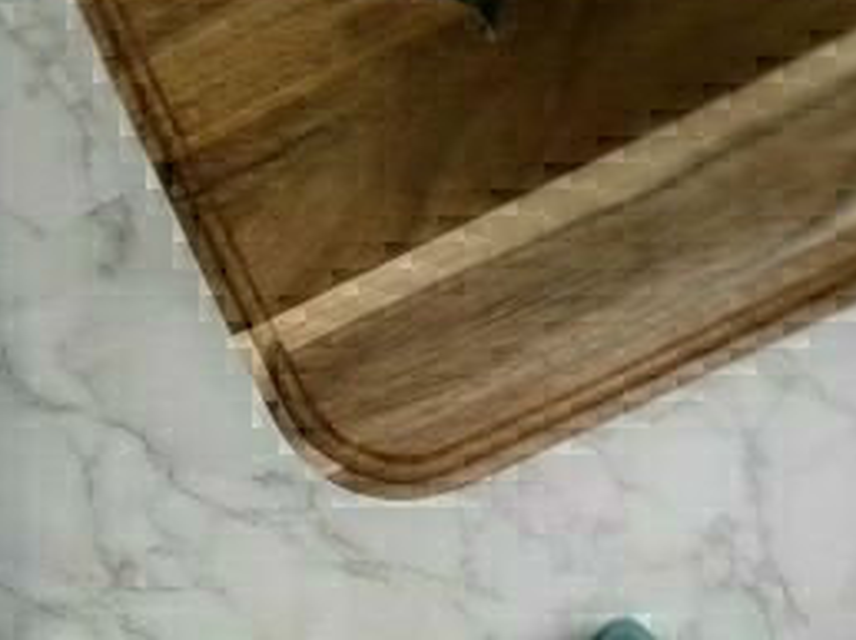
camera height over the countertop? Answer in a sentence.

It's 39.9 cm up.

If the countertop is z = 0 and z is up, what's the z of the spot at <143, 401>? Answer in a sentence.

It's 0.0 cm up.

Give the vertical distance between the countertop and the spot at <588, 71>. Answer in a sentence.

Its height is 1.5 cm.

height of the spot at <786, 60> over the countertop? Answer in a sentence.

Its height is 1.5 cm.

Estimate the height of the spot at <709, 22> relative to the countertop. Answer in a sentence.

Its height is 1.6 cm.

